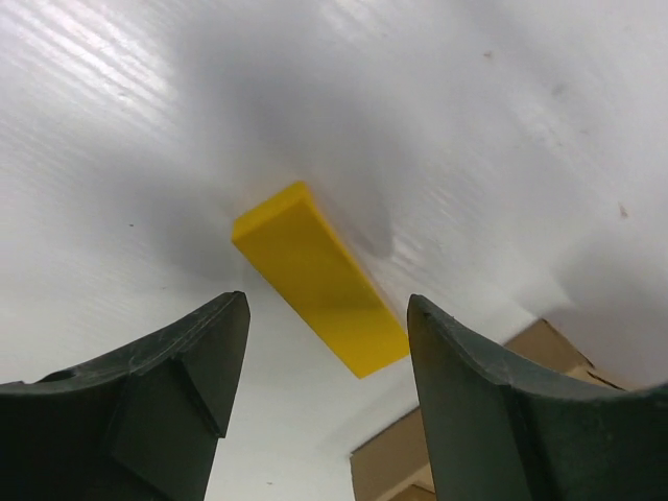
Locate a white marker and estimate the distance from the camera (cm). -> not in the image
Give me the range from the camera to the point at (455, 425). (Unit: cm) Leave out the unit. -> 8.8
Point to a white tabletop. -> (491, 104)
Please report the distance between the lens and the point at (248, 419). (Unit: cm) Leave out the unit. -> 20.7
